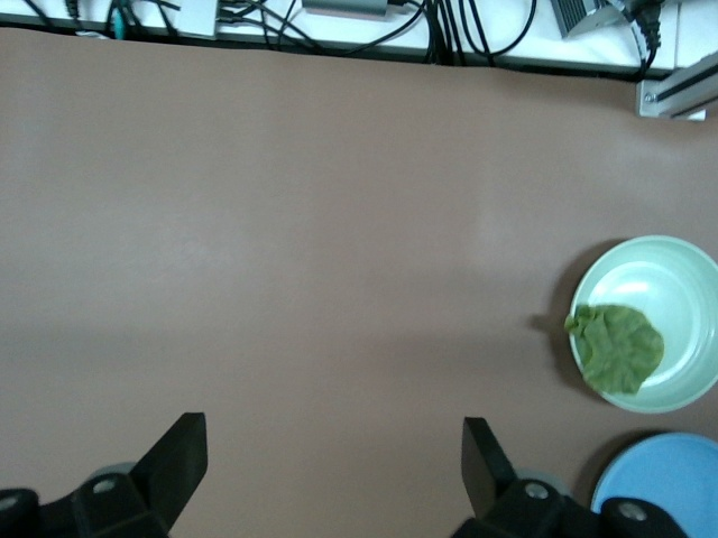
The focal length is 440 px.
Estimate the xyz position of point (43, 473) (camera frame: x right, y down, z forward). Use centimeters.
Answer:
(-34.3, 21.5, 46.3)

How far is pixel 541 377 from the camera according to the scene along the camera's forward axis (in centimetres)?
50.1

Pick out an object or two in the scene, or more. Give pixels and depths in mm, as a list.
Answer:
- lettuce (614,349): 489 mm
- mint plate (673,280): 501 mm

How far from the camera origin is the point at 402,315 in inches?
19.26

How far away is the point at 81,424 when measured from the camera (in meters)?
0.465

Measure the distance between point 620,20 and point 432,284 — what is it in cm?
37.7

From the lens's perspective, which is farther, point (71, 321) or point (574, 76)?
point (574, 76)

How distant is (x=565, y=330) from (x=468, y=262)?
140 millimetres

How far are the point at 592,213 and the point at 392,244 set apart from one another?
23.8 centimetres

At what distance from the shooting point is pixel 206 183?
0.472 metres

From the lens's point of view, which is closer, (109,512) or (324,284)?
(109,512)

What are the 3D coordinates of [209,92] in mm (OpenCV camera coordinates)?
(-167, -198, 470)

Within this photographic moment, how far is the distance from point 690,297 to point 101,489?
1.960 ft

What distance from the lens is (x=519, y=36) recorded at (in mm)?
493

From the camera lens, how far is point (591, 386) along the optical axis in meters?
0.477

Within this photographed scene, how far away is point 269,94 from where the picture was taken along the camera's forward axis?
0.475 meters

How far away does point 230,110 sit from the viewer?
0.472m
